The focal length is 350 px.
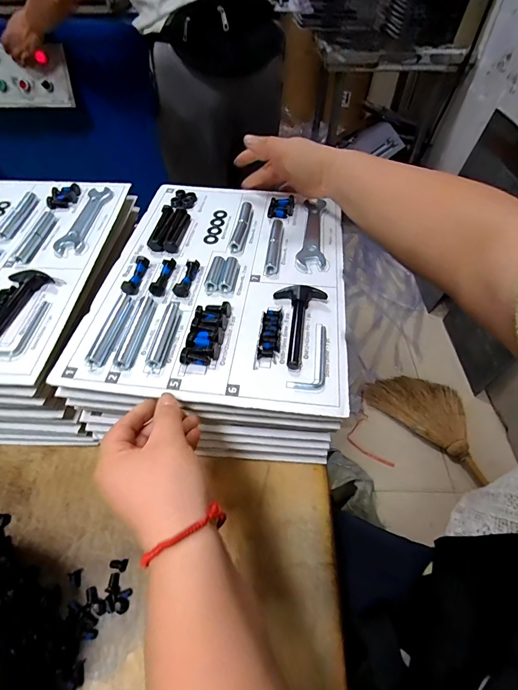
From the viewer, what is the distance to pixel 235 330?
369 millimetres

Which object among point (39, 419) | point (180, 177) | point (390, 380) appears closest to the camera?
point (39, 419)

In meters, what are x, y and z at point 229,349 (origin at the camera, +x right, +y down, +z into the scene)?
(-0.030, 0.004, 0.351)

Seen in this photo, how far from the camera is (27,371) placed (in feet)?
1.112

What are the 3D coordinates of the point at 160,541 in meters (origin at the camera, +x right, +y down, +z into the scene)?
(-0.060, 0.119, 0.211)

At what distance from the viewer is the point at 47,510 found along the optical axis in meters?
0.420

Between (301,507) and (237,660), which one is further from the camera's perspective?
(301,507)

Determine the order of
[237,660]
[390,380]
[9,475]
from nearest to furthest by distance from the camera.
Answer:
[237,660] < [9,475] < [390,380]

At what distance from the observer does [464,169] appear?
1.336 metres

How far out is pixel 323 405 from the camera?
1.013 ft

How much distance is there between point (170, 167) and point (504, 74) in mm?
1350

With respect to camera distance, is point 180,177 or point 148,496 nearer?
point 148,496

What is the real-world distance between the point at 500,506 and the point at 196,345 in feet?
0.926

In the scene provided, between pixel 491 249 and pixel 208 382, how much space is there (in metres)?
0.298

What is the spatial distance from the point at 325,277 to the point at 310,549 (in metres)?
0.314

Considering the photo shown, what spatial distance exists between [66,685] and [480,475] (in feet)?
3.976

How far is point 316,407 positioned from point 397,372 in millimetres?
1243

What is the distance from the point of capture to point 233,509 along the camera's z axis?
0.414 metres

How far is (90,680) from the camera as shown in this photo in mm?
327

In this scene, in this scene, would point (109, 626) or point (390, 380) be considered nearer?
point (109, 626)

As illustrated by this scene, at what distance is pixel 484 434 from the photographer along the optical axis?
1271 millimetres

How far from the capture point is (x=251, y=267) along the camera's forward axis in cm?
43.3

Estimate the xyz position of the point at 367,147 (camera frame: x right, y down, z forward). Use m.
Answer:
(0.611, -1.114, 1.967)
